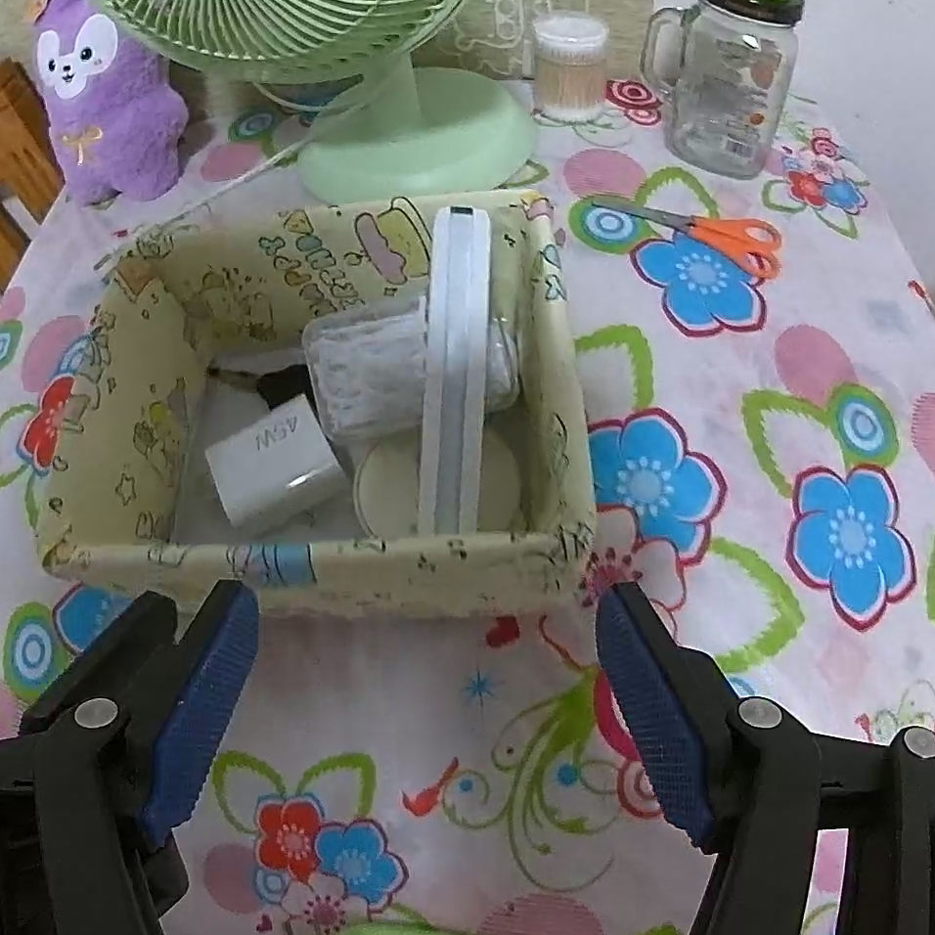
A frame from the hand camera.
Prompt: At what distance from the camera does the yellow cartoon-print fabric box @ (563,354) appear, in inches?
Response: 7.7 in

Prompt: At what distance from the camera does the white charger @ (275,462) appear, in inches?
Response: 10.3 in

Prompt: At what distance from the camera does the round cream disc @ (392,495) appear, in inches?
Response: 10.4 in

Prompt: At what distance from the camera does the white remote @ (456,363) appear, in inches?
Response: 7.9 in

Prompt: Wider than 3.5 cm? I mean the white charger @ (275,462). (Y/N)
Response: Y

